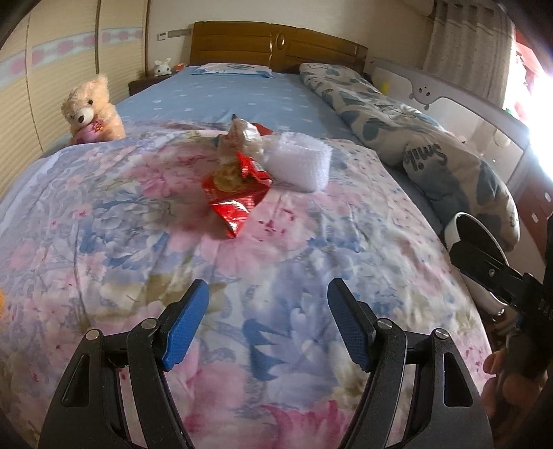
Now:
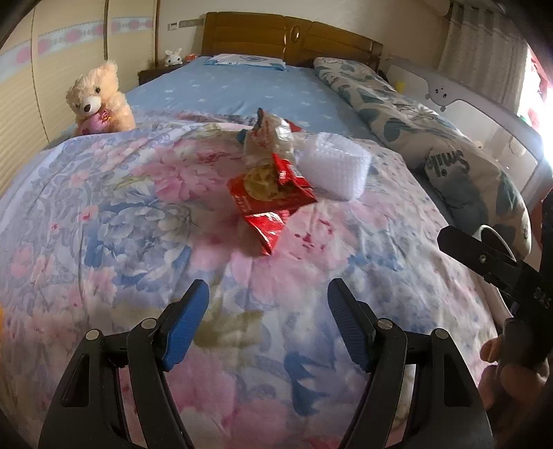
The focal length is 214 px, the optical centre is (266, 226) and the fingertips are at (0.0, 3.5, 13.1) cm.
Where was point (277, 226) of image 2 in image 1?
[241, 214]
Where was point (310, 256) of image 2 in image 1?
[271, 239]
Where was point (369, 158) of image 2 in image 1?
[330, 152]
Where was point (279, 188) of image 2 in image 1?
[243, 181]
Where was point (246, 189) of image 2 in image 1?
[214, 184]
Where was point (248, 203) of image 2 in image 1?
[215, 194]
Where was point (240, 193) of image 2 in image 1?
[209, 187]
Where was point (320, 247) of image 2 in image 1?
[281, 231]
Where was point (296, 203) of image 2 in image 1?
[257, 194]
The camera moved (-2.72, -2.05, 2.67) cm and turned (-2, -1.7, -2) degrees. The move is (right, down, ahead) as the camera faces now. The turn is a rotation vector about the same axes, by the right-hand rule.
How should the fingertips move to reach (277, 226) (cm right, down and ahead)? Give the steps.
Same point in image 1: (241, 214)
Lens distortion: small
Without the rotation = (241, 214) rotated by (2, 1.7, 2) degrees = (248, 206)
Parallax in x = 248 − 277 = -29 px
Pixels from centre = 248 − 266 = -18 px
Depth = (focal length × move right − pixels from centre × move ahead) / parallax = (214 × (-2.72) − (-18) × 2.67) / (-29) = (-582.08 − (-48.06)) / (-29) = -534.02 / (-29) = 18.4 cm
Right of the camera = (x − centre x) × depth / focal length = (277 − 266) × 18.4 / 214 = 0.9 cm
Down from the camera = (y − centre y) × depth / focal length = (226 − 226) × 18.4 / 214 = 0.0 cm
Offset = (right, down, depth) − fingertips = (0.9, 0.0, 18.4) − (0.0, 3.5, 13.1) = (0.9, -3.5, 5.3) cm
Would the fingertips close on that exact spot? no
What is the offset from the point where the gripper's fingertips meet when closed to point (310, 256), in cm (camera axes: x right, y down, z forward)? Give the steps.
Same point in image 1: (271, 239)
Lens distortion: small
Without the rotation = (271, 239) rotated by (2, 1.7, 2) degrees = (277, 232)
Parallax in x = 277 − 310 = -33 px
Pixels from centre = 277 − 266 = 11 px
Depth = (focal length × move right − pixels from centre × move ahead) / parallax = (214 × (-2.72) − 11 × 2.67) / (-33) = (-582.08 − 29.37) / (-33) = -611.45 / (-33) = 18.5 cm
Right of the camera = (x − centre x) × depth / focal length = (310 − 266) × 18.5 / 214 = 3.8 cm
Down from the camera = (y − centre y) × depth / focal length = (256 − 226) × 18.5 / 214 = 2.6 cm
Offset = (right, down, depth) − fingertips = (3.8, 2.6, 18.5) − (0.0, 3.5, 13.1) = (3.8, -0.9, 5.4) cm
Would the fingertips close on that exact spot? no
